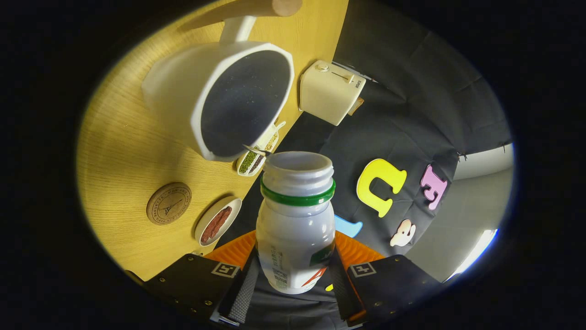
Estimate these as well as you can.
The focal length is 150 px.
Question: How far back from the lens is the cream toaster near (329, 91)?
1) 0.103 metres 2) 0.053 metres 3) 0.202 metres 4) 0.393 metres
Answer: 4) 0.393 metres

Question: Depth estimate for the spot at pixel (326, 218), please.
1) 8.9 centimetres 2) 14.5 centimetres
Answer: 1) 8.9 centimetres

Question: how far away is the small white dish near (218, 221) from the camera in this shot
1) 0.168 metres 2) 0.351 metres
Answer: 2) 0.351 metres

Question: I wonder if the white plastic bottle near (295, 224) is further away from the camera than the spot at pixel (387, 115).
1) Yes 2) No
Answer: 2) No

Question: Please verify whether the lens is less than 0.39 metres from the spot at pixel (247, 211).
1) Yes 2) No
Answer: 2) No

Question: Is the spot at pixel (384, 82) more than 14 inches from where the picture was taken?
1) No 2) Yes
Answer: 2) Yes

